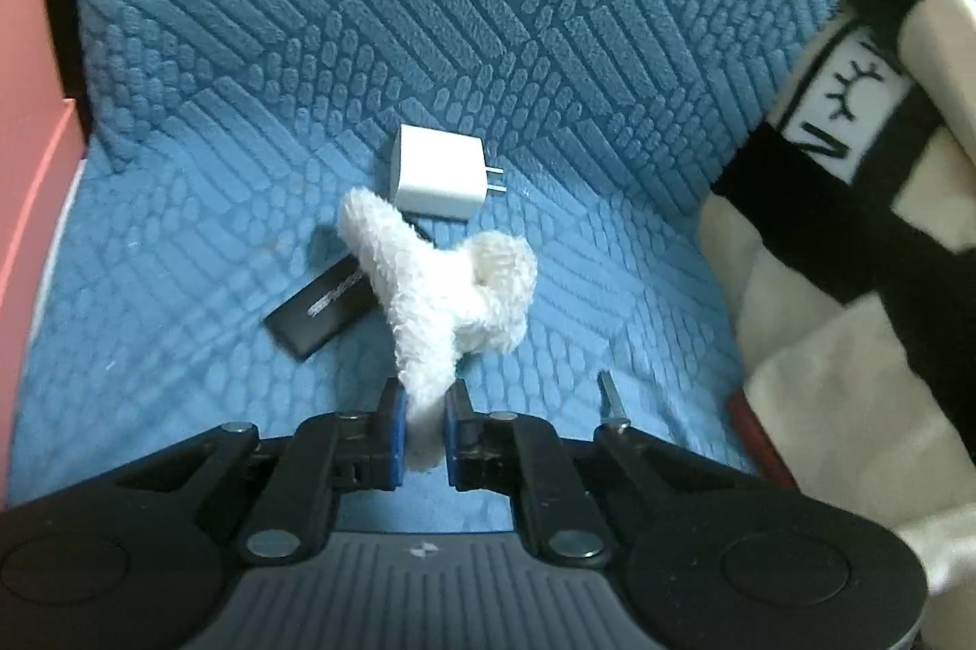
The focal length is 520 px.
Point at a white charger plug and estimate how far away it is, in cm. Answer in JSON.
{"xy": [441, 174], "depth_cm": 23.5}
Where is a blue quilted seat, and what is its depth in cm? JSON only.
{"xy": [604, 10], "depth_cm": 19.9}
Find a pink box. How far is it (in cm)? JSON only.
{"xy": [10, 170], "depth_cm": 14.5}
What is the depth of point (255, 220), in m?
0.221
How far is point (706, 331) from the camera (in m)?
0.252
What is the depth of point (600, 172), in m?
0.276
